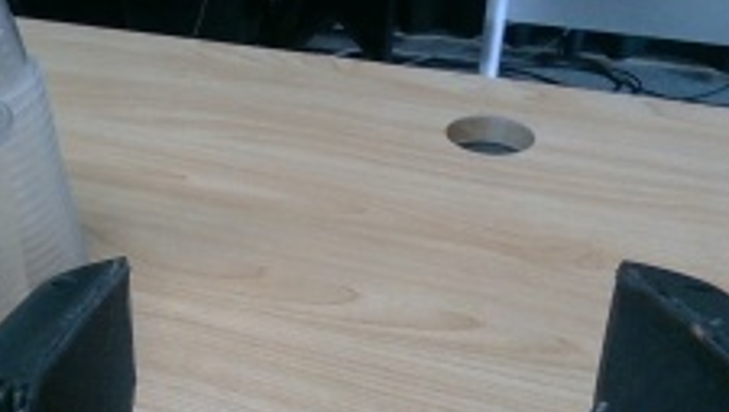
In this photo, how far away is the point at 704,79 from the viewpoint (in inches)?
80.50

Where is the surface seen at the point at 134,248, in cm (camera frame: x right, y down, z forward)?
(-10.6, 1.9, 31.5)

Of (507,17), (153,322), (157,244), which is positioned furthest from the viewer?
(507,17)

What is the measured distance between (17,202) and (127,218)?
3.58 inches

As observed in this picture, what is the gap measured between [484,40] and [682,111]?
1.332 m

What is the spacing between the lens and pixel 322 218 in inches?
13.41

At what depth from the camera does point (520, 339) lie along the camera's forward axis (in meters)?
0.274

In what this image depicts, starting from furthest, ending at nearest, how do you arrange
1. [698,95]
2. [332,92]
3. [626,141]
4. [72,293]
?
1. [698,95]
2. [332,92]
3. [626,141]
4. [72,293]

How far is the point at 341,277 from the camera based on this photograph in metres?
0.303

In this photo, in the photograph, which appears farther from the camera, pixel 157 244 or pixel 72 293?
pixel 157 244

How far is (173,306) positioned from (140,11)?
1492 mm

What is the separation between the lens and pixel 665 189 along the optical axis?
37.2 cm

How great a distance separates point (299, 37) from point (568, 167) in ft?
5.813

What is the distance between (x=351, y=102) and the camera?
456 mm

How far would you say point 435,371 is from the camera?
0.256 metres

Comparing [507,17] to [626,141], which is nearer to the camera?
[626,141]

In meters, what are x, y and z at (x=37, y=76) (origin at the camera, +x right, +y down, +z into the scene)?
(-0.118, -0.047, 0.249)

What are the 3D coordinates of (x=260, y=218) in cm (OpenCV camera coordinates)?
(-5.1, 0.7, 33.9)

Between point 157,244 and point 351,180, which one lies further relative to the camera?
point 351,180

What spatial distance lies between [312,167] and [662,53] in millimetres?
1997

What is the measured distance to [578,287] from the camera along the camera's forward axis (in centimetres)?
30.3

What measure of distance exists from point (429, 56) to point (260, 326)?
1944 mm

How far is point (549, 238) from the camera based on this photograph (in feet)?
1.089
